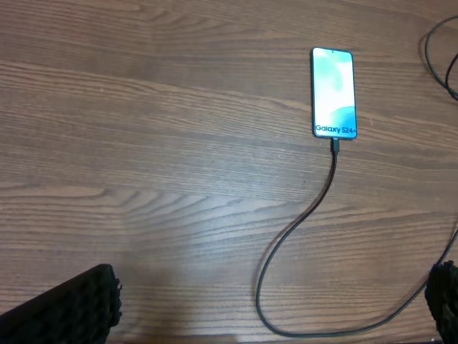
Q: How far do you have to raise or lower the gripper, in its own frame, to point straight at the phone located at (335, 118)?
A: 7.1 cm down
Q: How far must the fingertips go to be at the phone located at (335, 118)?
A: ~44.3 cm
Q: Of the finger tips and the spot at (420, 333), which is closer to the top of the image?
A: the finger tips
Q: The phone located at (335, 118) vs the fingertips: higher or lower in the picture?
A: higher
